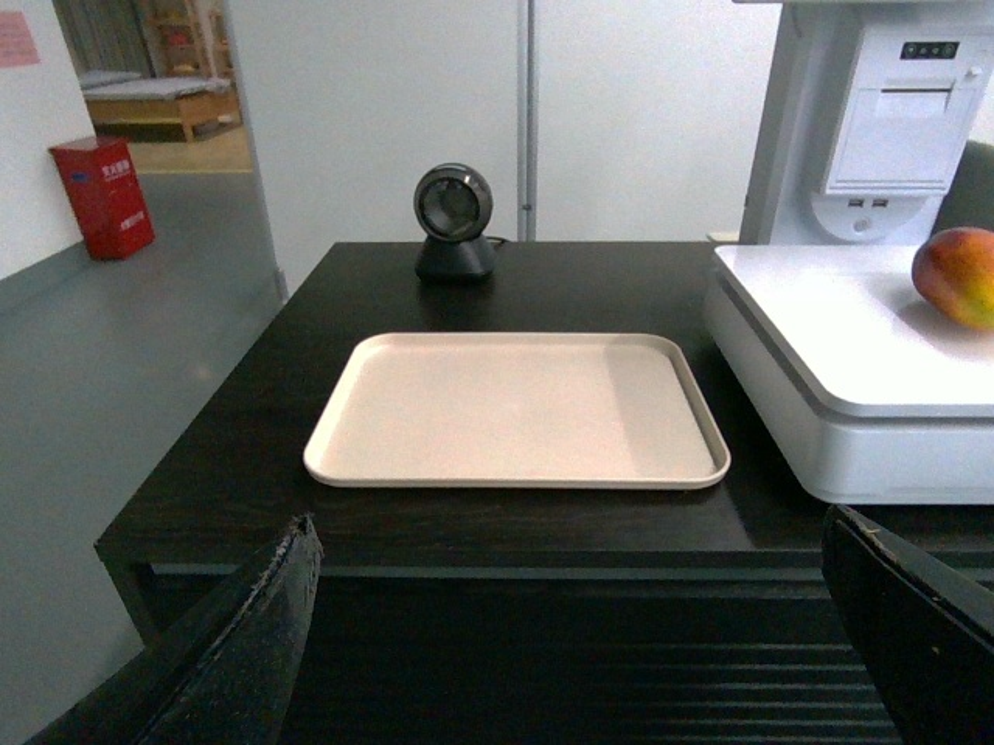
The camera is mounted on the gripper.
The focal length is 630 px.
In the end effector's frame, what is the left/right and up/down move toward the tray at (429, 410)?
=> left: 7.5cm, down: 21.1cm
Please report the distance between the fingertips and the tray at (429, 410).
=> 42.3cm
